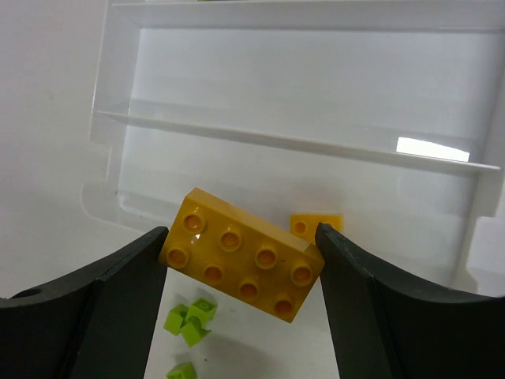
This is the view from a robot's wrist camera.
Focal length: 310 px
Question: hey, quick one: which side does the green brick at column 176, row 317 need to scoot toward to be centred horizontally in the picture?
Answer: right

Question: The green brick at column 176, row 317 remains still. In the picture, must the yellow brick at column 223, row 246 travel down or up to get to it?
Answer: down

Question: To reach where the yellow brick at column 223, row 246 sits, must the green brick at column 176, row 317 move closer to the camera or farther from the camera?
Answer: closer

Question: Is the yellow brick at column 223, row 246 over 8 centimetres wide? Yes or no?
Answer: no

